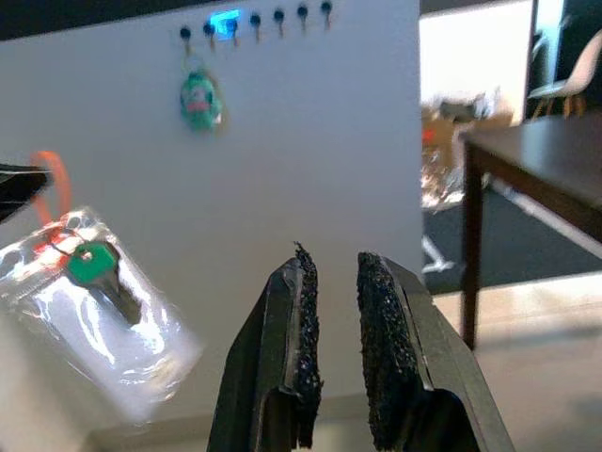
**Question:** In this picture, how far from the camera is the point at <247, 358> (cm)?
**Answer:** It's about 7.3 cm away.

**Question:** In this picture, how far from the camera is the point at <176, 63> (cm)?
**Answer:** It's about 64.3 cm away.

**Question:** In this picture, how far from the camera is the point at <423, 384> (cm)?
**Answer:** It's about 6.7 cm away.

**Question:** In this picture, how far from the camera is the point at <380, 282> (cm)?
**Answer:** It's about 9.0 cm away.

